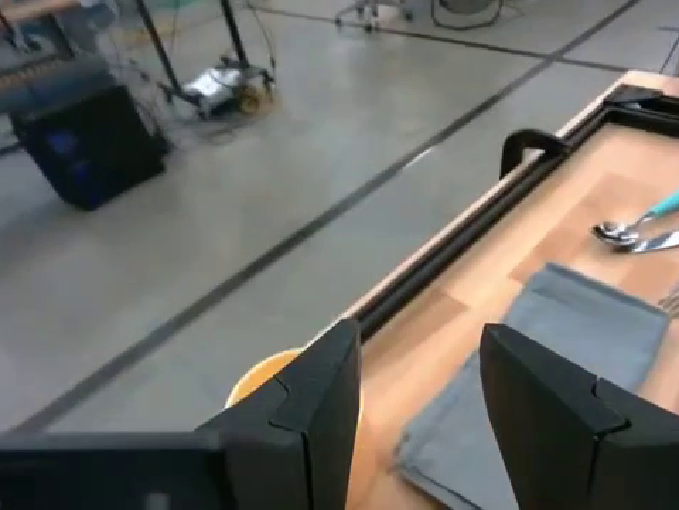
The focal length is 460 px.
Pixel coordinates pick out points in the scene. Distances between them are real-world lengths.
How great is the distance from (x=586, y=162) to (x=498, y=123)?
6.309ft

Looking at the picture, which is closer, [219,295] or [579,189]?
[579,189]

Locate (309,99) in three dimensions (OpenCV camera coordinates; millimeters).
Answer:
(-195, -1021, 3053)

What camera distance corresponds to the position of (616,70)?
8.413ft

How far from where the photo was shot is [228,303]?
1.671m

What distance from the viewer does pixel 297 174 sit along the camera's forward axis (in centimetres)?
230.8

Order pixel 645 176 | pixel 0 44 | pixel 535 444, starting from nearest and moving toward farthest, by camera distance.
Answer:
pixel 535 444 < pixel 645 176 < pixel 0 44

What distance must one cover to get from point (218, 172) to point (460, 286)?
219.1 centimetres

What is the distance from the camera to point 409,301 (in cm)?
45.8

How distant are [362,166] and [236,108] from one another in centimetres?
119.1

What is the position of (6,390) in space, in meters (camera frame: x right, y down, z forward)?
(-1.059, 0.432, 1.541)

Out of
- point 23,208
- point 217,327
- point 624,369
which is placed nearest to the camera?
point 624,369

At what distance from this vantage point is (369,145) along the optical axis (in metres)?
2.423

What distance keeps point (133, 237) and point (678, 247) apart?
6.868 feet

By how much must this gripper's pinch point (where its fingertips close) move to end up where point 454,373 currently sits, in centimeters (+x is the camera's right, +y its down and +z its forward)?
(7.8, 8.0, 27.2)

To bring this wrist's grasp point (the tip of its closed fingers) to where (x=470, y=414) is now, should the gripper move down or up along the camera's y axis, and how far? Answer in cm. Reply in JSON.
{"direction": "down", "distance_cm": 10.3}

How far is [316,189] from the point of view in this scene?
2.167 m

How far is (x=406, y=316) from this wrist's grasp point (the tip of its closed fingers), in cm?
34.4

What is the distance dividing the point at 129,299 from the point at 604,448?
1.922m

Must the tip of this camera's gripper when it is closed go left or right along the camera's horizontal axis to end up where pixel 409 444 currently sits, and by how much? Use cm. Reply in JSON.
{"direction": "right", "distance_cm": 3.4}

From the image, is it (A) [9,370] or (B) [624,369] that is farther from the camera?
(A) [9,370]

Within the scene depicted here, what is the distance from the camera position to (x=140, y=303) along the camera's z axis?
175.4 cm

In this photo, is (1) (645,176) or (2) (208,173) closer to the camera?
(1) (645,176)

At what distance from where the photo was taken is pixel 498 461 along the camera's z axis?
318mm

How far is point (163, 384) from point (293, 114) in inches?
77.68

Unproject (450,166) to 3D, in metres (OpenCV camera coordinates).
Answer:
(0.523, -0.415, 2.117)

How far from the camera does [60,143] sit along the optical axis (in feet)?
6.834
